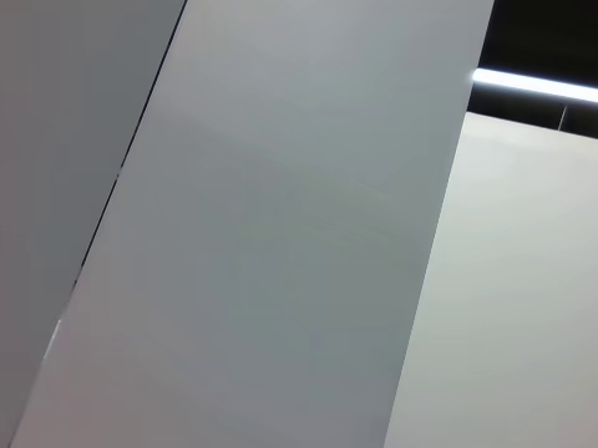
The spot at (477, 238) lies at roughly 2.92 m from the camera.
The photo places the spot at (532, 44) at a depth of 3.89 m.
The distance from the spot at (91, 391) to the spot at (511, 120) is 3.63 m.
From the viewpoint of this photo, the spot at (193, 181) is 0.92 m away.
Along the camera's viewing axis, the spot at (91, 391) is 0.84 m out.
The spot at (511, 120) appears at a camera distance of 4.12 m.
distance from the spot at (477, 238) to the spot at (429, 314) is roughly 0.37 m
